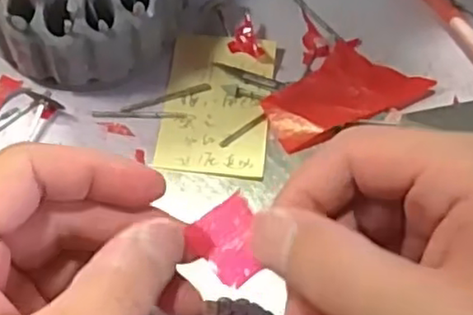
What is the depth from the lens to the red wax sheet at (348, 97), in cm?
32.5
